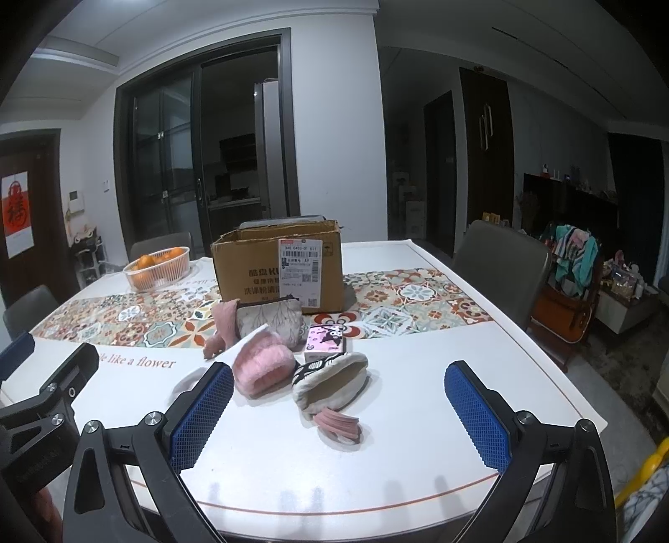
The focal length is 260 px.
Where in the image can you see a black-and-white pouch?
(330, 386)

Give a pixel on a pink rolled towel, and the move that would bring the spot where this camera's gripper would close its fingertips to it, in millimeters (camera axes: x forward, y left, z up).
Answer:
[222, 328], offset (217, 170, -23)

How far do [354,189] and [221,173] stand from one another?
2809mm

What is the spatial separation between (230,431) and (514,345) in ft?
1.399

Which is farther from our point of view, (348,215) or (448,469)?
(348,215)

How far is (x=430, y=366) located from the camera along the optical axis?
330 millimetres

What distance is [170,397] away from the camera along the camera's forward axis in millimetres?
276

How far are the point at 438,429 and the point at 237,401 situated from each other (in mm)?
243

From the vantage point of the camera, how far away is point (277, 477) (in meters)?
0.194

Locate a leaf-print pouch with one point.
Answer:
(270, 322)

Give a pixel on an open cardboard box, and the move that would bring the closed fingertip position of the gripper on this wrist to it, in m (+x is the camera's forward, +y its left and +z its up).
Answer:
(273, 267), offset (0.306, 0.113, 0.071)

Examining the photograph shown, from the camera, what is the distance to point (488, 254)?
589 millimetres

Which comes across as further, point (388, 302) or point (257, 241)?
point (388, 302)

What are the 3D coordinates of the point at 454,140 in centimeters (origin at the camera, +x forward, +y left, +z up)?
(241.5, -134.7, 170.1)

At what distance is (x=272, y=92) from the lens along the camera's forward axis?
144.2 cm

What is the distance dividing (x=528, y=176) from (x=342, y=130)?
7.395 ft

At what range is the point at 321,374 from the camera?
0.262m

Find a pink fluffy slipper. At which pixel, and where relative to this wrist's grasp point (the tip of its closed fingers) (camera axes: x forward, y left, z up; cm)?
(261, 368), offset (15.7, 9.1, -5.9)

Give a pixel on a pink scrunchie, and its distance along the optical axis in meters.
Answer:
[339, 424], 0.223 meters

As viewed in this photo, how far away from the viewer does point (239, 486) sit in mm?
179

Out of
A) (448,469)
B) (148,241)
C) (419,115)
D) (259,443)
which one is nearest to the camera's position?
(448,469)

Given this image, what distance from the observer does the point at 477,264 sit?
2.025 feet

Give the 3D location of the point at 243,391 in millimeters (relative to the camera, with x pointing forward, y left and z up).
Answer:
(283, 117, -127)
